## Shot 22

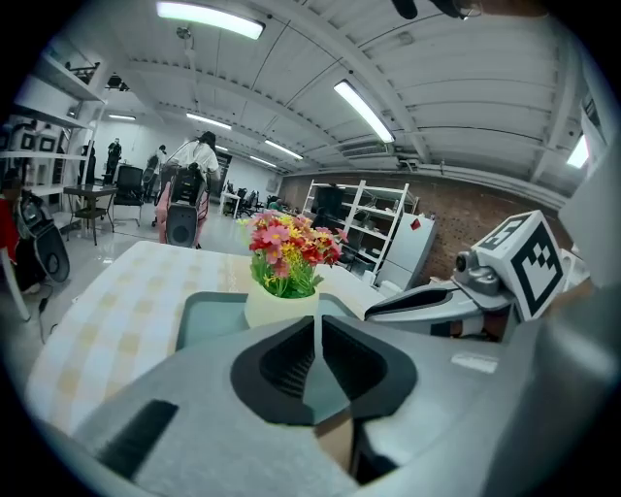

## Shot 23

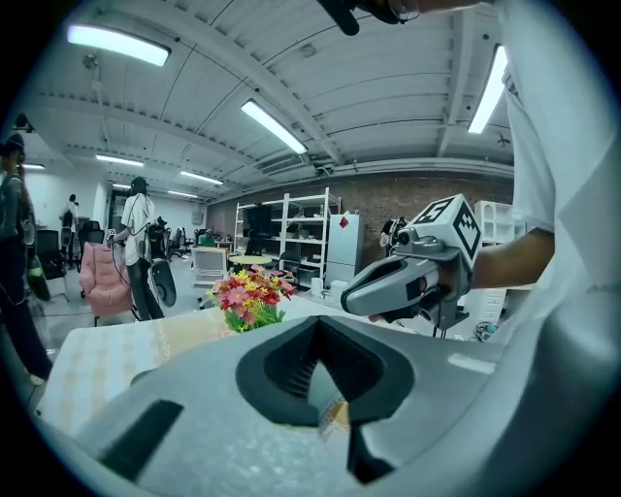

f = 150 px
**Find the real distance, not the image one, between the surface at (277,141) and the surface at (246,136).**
0.6 m

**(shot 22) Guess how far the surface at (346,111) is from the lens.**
2.0 m

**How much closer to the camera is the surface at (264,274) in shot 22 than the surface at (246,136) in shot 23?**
2.1 m

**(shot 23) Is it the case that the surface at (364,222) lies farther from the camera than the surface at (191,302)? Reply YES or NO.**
YES

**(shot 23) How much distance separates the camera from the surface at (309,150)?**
2.8 m

